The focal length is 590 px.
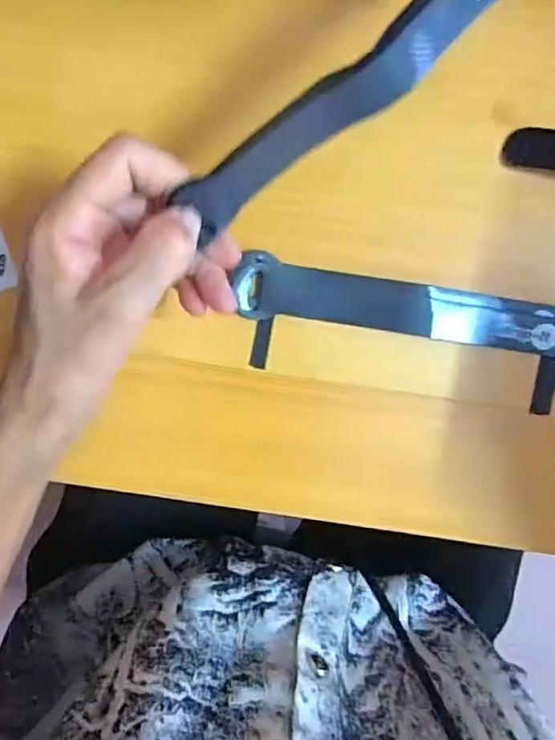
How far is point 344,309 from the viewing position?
31.8 centimetres

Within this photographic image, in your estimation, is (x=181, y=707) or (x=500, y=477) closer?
(x=181, y=707)

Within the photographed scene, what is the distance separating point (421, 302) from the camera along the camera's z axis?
32.1 centimetres

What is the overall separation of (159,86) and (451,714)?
339 mm

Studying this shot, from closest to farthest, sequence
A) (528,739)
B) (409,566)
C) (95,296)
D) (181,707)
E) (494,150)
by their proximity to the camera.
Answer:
(95,296) → (181,707) → (528,739) → (494,150) → (409,566)

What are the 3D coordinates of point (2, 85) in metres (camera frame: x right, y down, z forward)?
(-0.143, -0.146, 0.289)

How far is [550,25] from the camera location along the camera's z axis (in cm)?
30.7

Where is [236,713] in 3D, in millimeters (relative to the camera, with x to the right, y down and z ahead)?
(-19, 150, 250)

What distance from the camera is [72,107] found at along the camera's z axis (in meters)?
0.295

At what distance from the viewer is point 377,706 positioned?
28.8cm

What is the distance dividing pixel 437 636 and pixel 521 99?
28.7cm

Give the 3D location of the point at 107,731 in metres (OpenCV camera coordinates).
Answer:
(-0.066, 0.139, 0.214)

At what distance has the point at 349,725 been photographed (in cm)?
26.9

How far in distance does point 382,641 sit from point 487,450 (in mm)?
120

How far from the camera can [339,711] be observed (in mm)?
271

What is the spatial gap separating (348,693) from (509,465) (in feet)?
0.463

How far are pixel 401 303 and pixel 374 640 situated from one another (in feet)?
0.609

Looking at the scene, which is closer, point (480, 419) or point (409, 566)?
point (480, 419)

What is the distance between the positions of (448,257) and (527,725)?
224 millimetres

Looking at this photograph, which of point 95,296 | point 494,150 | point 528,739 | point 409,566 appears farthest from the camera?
point 409,566

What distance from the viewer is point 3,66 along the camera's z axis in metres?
0.289

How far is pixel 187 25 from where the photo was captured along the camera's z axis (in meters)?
0.298

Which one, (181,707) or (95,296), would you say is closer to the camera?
(95,296)
